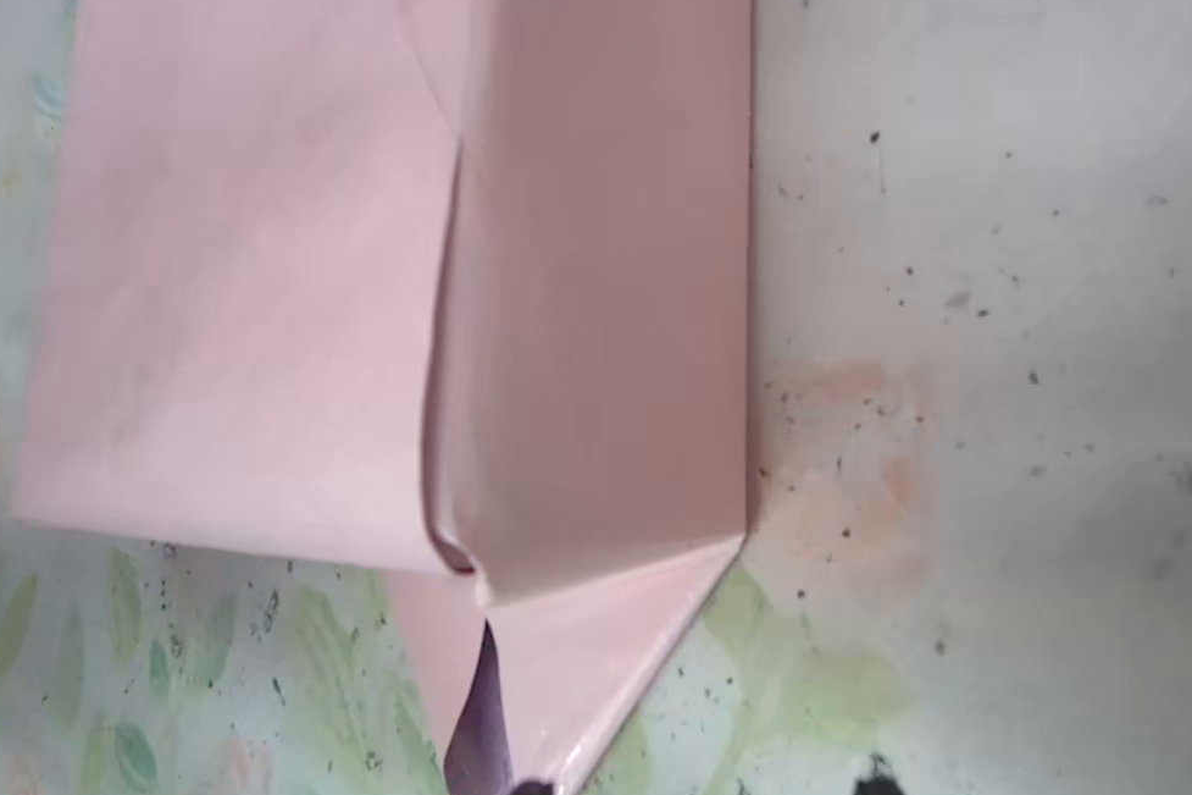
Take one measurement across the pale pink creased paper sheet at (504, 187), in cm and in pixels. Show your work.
Physical size ≈ 14.9 cm
Edges: (59, 181), (745, 191)
Apparent size = √((745 − 59)² + (191 − 181)²) = 686 px
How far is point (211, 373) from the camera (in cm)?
13.4
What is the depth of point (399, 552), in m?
0.107
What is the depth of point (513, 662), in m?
0.198
